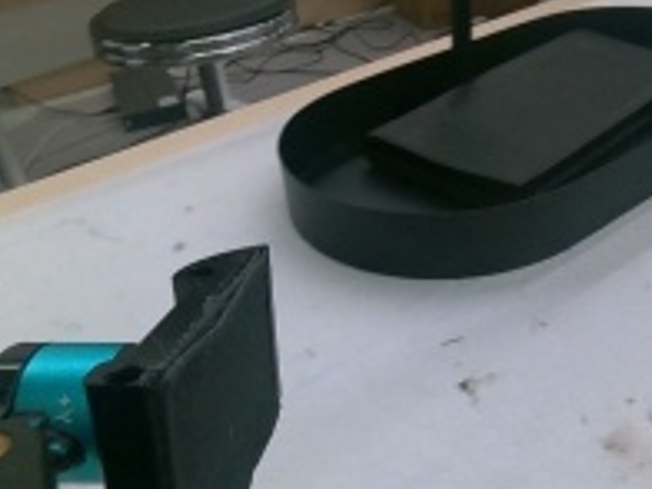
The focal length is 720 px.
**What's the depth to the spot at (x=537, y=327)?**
24.8 cm

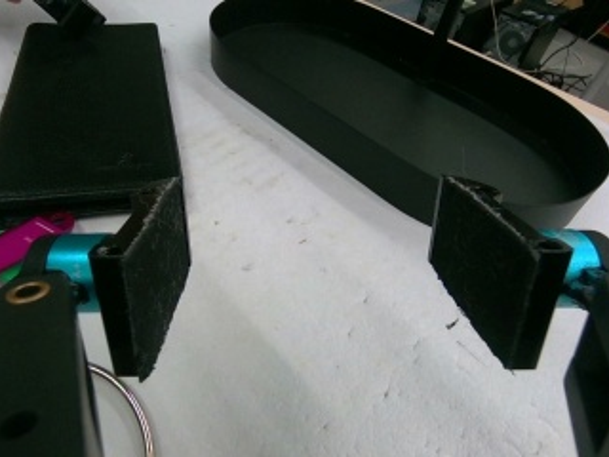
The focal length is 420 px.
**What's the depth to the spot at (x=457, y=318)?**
19.1 cm

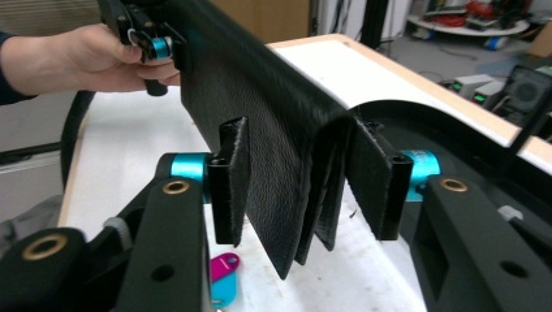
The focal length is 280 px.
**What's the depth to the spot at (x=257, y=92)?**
13.6 cm

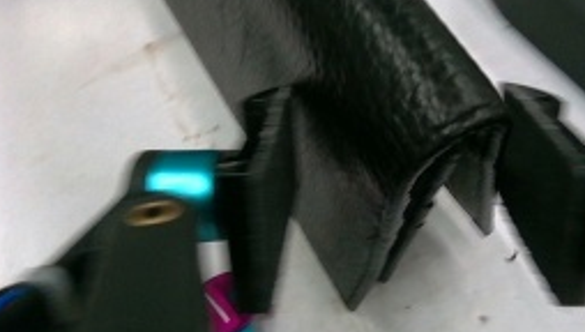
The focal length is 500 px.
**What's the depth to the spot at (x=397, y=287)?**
14.9 cm

